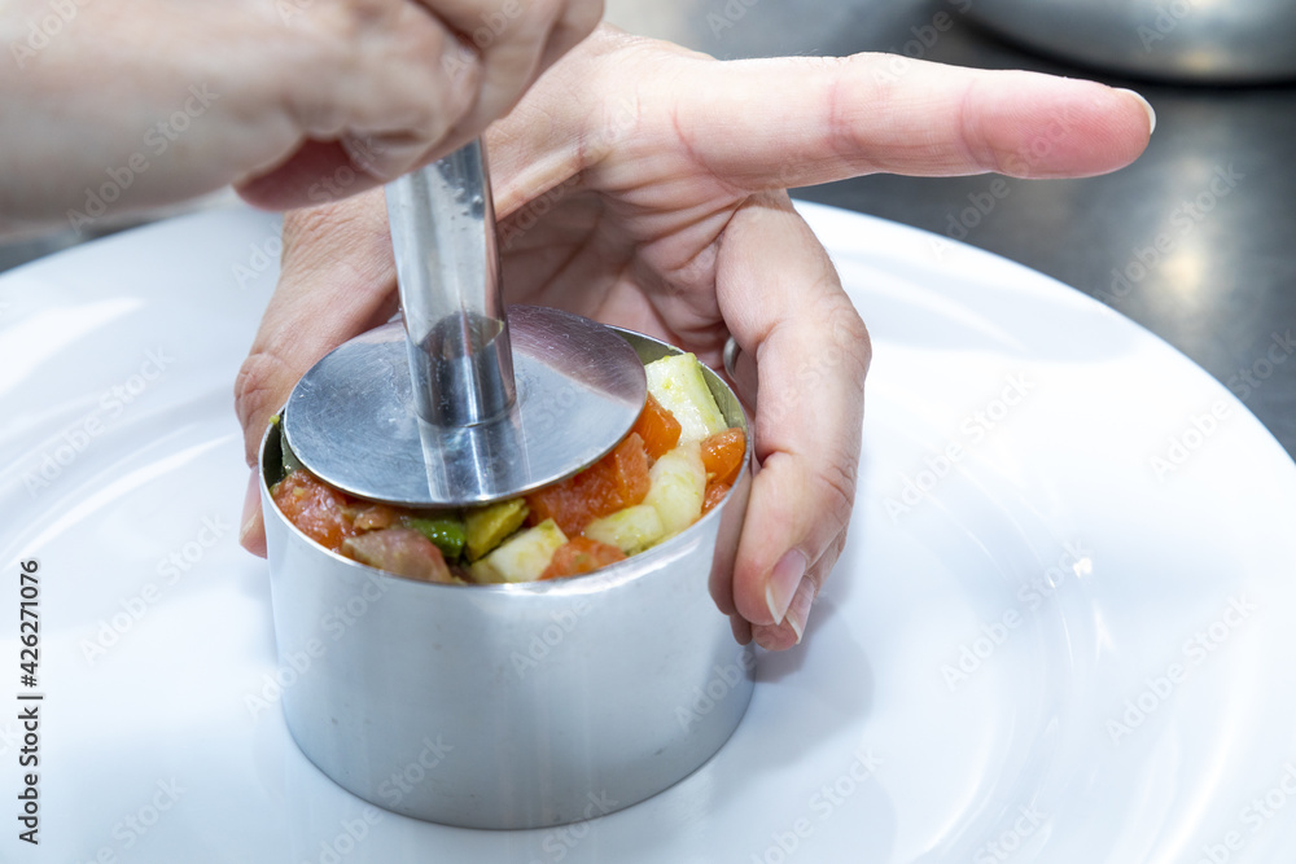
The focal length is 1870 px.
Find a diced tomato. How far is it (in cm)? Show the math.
Pixel: (595, 488)
Edges: (529, 523), (647, 460)
Size in the image = √((647 − 529)² + (523 − 460)²) = 134 px
Real size ≈ 2.2 cm
Depth = focal length × real size / size in the image = 1870 × 2.2 / 134 = 30.7 cm
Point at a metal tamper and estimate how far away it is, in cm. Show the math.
Pixel: (460, 368)
Edges: (434, 505), (481, 143)
Size in the image = √((481 − 434)² + (505 − 143)²) = 365 px
Real size ≈ 6.1 cm
Depth = focal length × real size / size in the image = 1870 × 6.1 / 365 = 31.3 cm
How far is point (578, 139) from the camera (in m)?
0.387
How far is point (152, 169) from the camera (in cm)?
24.7
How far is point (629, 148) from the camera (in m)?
0.385
